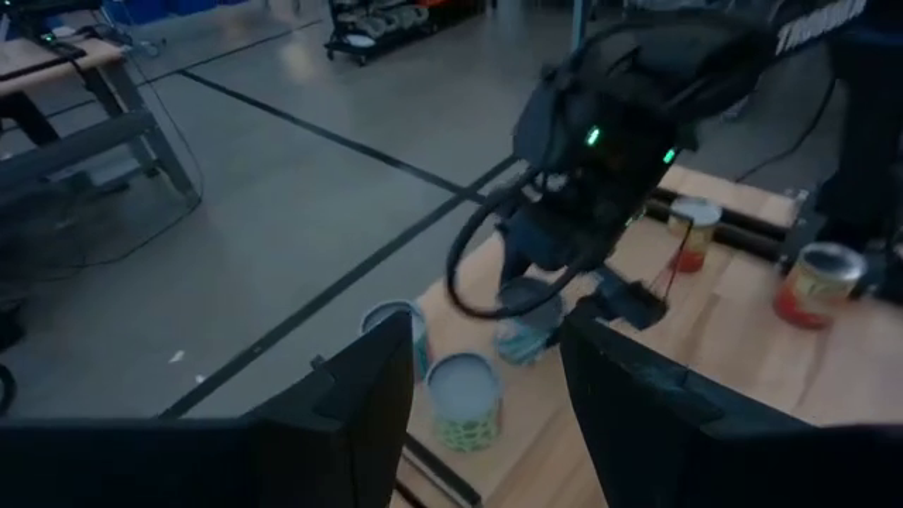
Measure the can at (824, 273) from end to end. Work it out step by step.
Physical size ≈ 11.8 cm
Edges: (793, 323), (842, 246)
Apparent size = √((842 − 793)² + (323 − 246)²) = 91 px
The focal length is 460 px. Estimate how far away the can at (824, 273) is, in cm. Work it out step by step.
Distance from the camera = focal length × physical size ÷ apparent size = 460 × 11.8 ÷ 91 = 59.6 cm
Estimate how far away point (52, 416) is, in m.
1.627
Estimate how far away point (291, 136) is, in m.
3.130
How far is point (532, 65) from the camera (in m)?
3.719
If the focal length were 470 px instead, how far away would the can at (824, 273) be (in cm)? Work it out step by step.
Distance from the camera = focal length × physical size ÷ apparent size = 470 × 11.8 ÷ 91 = 60.9 cm
